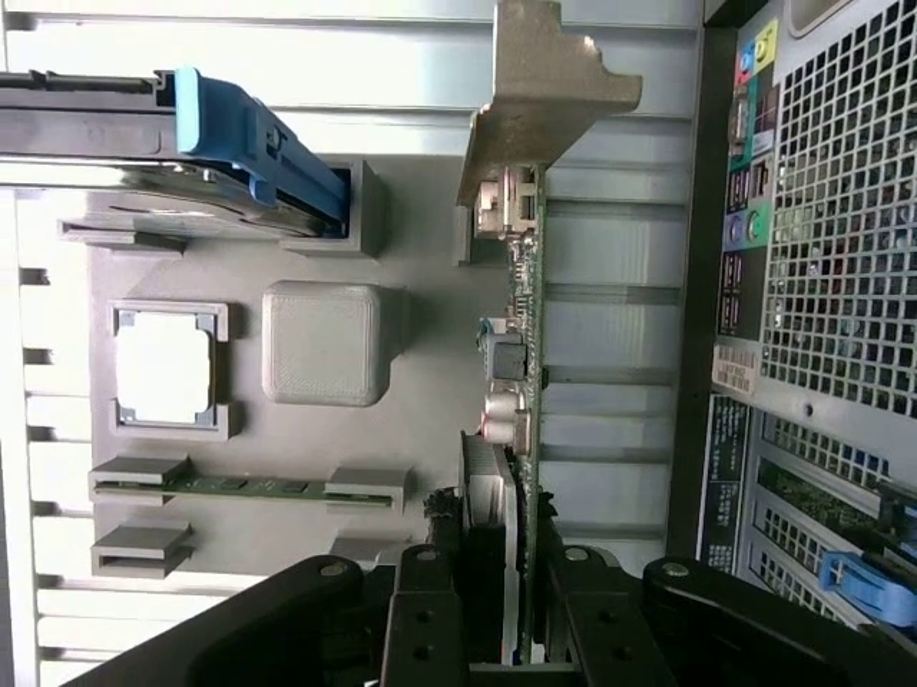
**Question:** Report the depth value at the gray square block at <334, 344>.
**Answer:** Somewhere near 129 mm.

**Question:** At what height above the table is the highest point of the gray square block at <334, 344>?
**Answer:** It reaches 145 mm.

